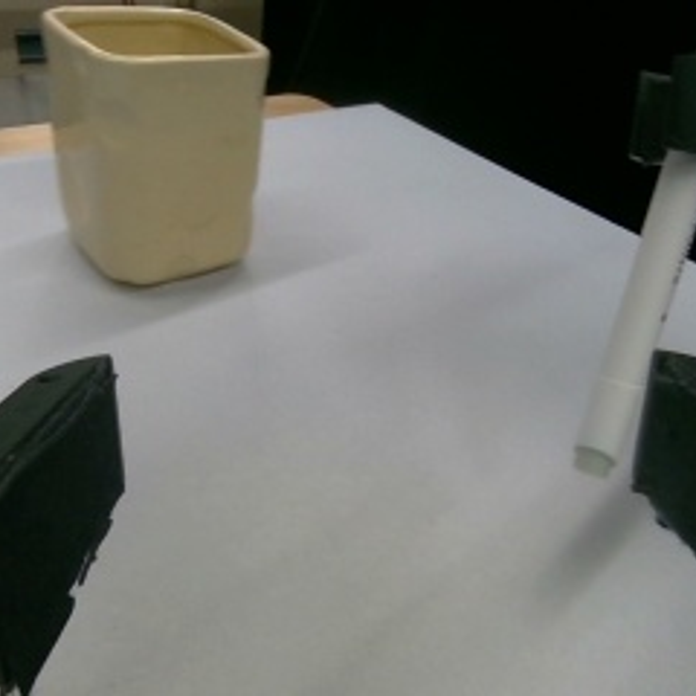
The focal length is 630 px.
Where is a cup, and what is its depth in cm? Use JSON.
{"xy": [158, 73], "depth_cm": 24.6}
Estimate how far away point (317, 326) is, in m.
0.310
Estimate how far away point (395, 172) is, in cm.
46.8
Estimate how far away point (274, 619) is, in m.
0.191
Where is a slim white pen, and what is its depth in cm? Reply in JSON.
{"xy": [665, 256], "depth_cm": 16.5}
